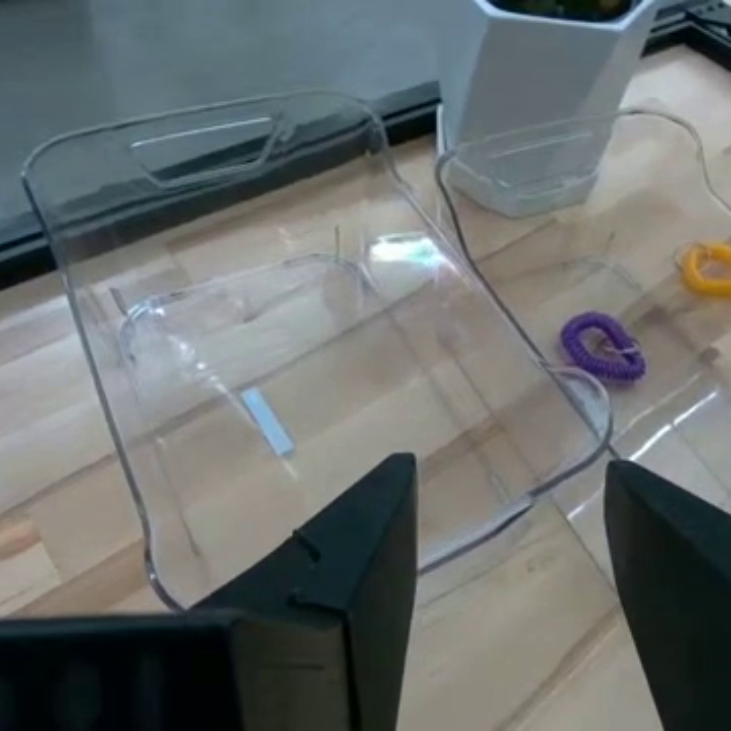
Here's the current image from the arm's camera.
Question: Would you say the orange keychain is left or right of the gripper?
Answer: right

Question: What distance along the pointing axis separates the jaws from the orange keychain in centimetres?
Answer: 38.2

